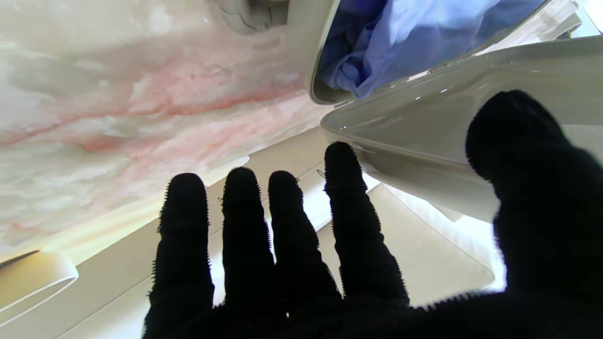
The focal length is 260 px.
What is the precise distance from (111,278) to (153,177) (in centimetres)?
13.4

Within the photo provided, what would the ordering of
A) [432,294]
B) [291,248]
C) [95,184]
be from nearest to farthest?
[291,248] → [95,184] → [432,294]

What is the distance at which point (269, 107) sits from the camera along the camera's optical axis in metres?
0.306

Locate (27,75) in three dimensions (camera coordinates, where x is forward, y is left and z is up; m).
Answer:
(0.139, 0.153, 0.052)

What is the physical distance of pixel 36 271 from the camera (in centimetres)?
30.2

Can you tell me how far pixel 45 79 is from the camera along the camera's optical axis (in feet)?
0.478

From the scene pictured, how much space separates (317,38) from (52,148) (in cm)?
21.3

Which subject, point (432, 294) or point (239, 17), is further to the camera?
point (432, 294)

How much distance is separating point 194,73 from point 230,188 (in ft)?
0.432

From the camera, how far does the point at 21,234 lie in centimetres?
27.4

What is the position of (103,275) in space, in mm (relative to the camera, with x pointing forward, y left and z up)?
(312, 245, -130)

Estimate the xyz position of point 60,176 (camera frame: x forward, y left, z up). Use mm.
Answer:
(224, 215, -6)

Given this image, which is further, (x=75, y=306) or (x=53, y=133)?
(x=75, y=306)

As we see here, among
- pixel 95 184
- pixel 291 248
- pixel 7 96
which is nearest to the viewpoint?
pixel 291 248

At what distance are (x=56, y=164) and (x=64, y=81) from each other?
96 mm

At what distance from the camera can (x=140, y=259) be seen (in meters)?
0.322

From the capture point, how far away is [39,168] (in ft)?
0.668

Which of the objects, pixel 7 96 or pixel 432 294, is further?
pixel 432 294

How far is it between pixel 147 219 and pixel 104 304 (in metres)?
0.105

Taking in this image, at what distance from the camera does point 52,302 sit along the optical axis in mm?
294

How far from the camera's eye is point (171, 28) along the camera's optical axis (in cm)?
15.8

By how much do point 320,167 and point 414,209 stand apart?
0.171 meters

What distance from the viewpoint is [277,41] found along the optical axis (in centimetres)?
21.7
